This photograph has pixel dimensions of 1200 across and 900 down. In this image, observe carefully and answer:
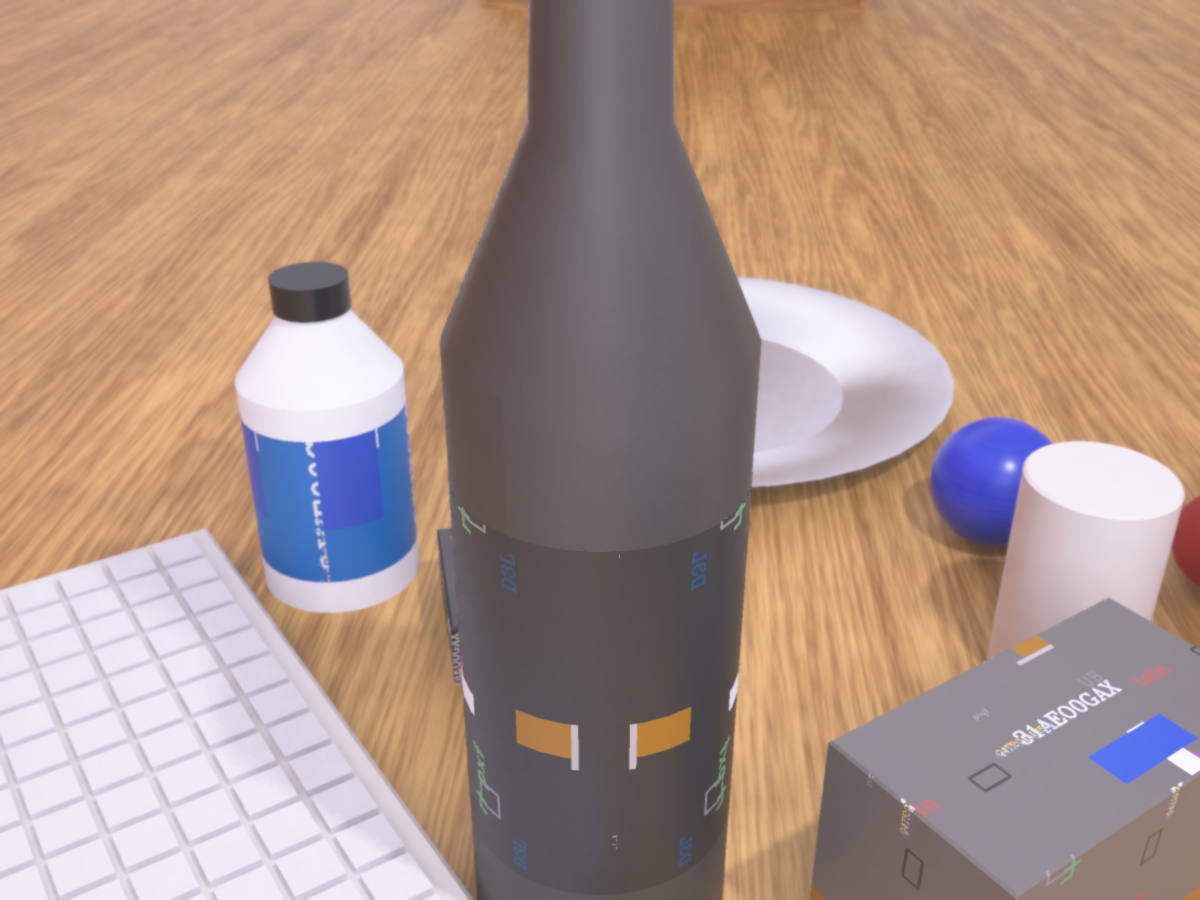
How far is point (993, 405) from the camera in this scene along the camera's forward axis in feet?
2.210

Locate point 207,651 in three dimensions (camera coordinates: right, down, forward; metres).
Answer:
(-0.145, 0.074, 0.461)

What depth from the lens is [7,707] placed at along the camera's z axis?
0.434 m

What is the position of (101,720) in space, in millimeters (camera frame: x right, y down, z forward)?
(-171, 93, 428)

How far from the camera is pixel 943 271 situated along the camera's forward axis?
0.848m

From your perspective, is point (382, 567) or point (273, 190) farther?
point (273, 190)

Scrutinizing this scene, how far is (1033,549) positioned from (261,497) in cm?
29.2

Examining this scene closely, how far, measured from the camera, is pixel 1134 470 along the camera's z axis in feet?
1.443

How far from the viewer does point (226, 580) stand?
0.506 metres

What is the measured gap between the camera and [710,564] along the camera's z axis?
29.5 cm

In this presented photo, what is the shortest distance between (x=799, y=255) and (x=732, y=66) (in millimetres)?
606

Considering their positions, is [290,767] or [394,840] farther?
[290,767]

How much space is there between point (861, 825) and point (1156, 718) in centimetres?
8.7

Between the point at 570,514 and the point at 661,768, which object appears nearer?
the point at 570,514

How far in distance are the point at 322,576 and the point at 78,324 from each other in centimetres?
36.2

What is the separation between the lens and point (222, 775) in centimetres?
41.0

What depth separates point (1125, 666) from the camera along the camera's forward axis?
358 millimetres
